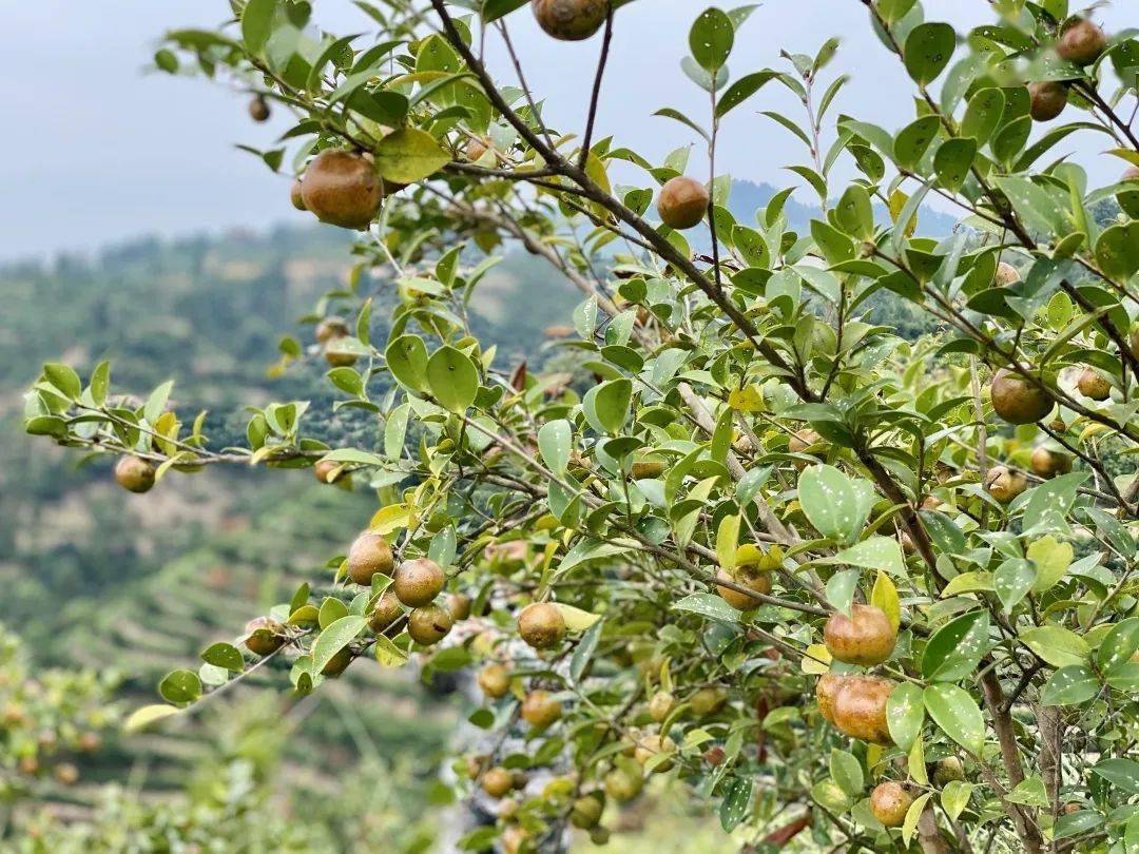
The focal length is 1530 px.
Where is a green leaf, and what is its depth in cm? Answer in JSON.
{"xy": [835, 502], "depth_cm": 72.5}
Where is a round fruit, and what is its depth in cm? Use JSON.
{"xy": [342, 189], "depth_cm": 68.1}
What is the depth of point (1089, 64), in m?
0.810
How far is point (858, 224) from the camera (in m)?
0.747
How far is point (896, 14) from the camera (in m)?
0.764
